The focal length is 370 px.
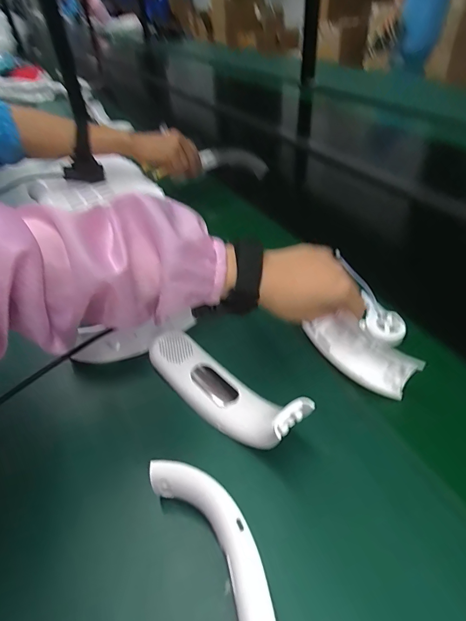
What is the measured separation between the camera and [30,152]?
0.650 meters

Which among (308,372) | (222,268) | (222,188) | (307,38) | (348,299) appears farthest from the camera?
(307,38)

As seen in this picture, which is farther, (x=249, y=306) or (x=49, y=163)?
(x=49, y=163)

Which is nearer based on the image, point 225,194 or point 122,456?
point 122,456

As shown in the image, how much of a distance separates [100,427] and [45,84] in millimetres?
1879

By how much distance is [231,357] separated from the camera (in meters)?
0.443

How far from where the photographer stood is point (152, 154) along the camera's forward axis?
71.5 cm

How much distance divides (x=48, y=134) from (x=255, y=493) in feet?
2.503

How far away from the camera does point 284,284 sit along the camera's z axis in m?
0.329

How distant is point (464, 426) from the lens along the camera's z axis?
2.193 feet

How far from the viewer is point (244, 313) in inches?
15.80

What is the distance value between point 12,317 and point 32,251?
76 mm

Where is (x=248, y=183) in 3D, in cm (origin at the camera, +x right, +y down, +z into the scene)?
(3.4, -28.4, 83.8)

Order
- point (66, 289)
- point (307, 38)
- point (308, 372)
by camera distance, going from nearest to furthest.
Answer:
point (66, 289), point (308, 372), point (307, 38)

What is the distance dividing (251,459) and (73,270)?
0.921ft

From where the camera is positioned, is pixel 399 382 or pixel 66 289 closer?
pixel 66 289

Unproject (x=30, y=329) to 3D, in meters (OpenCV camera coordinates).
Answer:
(-0.174, 0.016, 0.321)

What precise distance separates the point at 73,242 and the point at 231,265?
0.420 feet

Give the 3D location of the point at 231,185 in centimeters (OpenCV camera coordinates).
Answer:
(-0.3, -27.2, 81.3)

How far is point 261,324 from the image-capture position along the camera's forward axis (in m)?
0.408

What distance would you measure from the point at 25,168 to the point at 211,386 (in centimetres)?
56.3

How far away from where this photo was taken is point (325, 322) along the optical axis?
0.429 meters

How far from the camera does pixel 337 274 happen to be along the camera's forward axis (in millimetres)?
353
